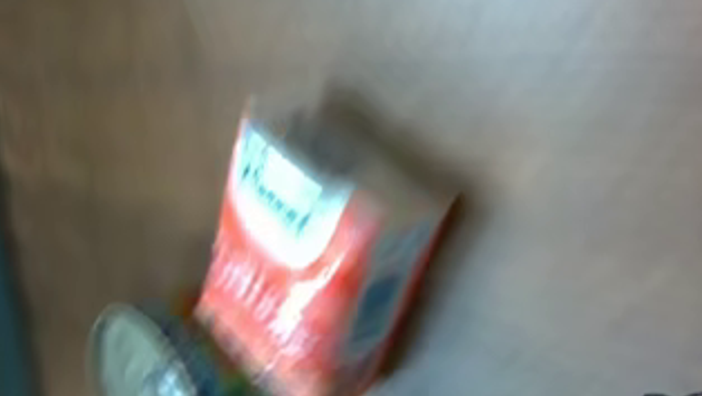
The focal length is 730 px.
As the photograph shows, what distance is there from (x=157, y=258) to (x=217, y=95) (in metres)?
0.087

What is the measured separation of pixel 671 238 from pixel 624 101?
27 millimetres

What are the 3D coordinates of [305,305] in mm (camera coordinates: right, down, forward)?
(-11, 25, 175)

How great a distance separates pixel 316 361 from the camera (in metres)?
0.182

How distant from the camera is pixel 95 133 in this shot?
295 mm

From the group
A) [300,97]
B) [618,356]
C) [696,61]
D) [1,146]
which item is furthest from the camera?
[1,146]

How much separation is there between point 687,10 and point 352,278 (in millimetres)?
85

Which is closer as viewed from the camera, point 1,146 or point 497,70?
point 497,70

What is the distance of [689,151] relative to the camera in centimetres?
13.5

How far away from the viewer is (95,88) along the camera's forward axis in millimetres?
285

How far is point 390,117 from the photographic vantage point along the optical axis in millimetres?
181

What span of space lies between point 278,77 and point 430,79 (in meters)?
0.054

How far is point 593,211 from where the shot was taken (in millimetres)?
151

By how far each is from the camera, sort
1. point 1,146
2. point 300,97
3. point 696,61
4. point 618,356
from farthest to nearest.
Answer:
1. point 1,146
2. point 300,97
3. point 618,356
4. point 696,61

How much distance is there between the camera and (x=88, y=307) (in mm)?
347

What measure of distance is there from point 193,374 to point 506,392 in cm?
9.6

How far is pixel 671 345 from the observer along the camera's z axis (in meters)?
0.148

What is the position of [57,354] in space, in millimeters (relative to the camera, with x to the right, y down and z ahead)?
(-164, 87, 393)

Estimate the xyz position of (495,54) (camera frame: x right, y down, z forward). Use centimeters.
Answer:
(3.0, -3.1, 15.6)

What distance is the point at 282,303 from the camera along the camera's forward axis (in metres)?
0.180

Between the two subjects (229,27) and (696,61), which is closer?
(696,61)

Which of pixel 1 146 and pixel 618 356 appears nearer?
pixel 618 356

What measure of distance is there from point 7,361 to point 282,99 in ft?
1.048
